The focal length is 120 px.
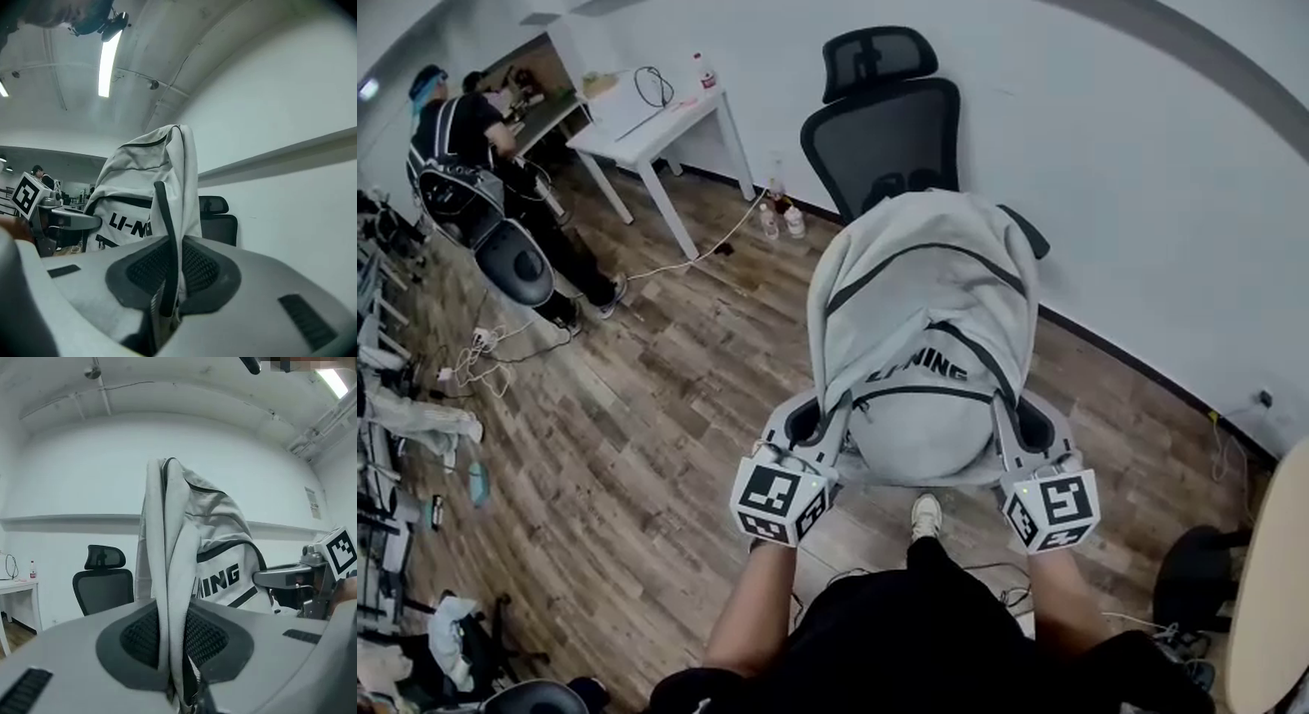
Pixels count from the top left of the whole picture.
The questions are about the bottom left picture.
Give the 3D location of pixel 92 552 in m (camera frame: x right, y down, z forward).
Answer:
(-0.532, 0.107, 0.659)

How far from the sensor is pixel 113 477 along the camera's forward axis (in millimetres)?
1002

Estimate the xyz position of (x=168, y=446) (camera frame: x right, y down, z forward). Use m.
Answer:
(-0.090, -0.950, 1.162)

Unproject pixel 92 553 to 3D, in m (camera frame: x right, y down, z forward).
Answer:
(-0.532, 0.112, 0.658)

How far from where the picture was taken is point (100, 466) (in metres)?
1.002

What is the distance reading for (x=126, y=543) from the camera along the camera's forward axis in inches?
41.73

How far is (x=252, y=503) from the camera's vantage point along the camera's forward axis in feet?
3.889

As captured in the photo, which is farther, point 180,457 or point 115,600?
point 180,457

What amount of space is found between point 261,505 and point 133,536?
135.4 cm

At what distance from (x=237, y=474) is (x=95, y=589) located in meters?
1.657

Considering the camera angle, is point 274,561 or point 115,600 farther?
point 274,561

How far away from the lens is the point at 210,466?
1180 mm

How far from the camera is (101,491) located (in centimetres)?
95.6

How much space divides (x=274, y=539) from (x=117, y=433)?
2.259m

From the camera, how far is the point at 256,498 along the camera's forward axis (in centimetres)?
120.8

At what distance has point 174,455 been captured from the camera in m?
1.149

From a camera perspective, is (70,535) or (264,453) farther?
(264,453)

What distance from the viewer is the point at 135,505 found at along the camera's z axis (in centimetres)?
98.2

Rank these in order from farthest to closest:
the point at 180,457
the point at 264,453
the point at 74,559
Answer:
the point at 264,453 → the point at 180,457 → the point at 74,559

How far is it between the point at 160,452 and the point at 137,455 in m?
0.236

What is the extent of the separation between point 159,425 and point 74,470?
112.2 cm

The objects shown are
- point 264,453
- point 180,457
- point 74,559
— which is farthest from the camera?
point 264,453

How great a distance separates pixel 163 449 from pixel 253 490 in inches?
41.94
